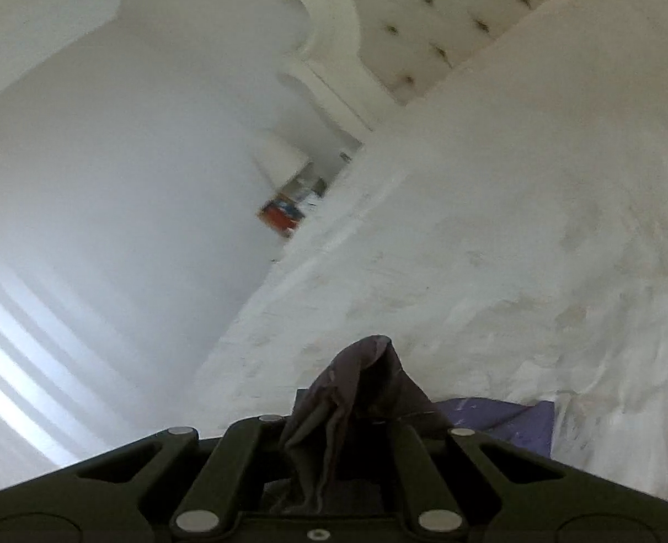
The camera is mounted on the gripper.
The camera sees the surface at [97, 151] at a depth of 1.49 meters.
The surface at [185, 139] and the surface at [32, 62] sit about 0.87 meters from each other.
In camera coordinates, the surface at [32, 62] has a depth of 1.31 meters.
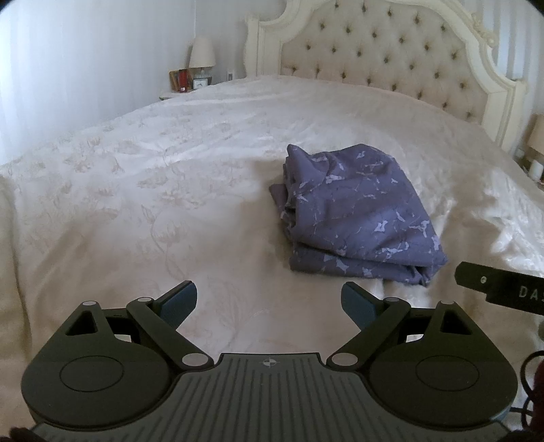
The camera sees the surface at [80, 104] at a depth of 1.07 meters.
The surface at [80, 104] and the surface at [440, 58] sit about 2.03 meters from each other.
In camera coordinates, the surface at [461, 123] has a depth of 0.89 meters.
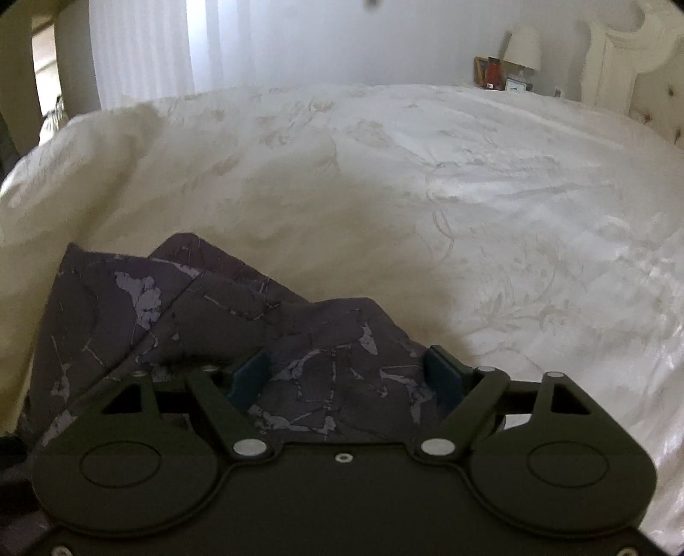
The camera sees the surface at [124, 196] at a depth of 0.32 meters.
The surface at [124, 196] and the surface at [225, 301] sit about 0.32 meters from each other.
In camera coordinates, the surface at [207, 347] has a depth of 0.13 meters.
